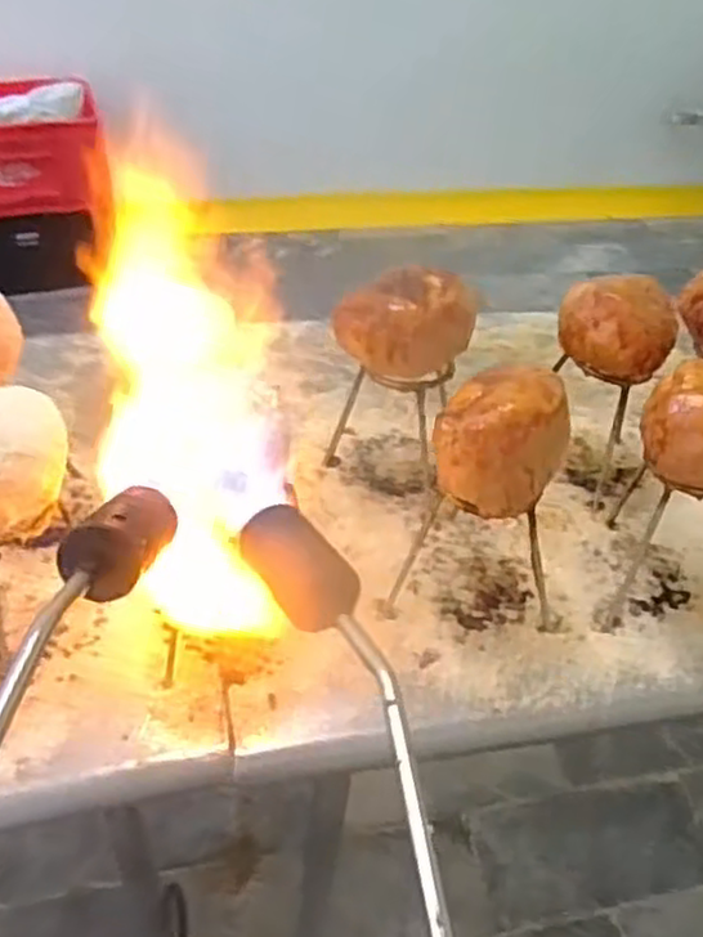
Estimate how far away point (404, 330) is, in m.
0.824
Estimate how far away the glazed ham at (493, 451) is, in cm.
72.5
